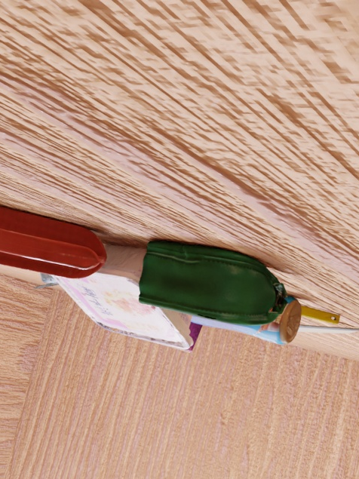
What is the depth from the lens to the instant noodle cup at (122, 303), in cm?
83.2
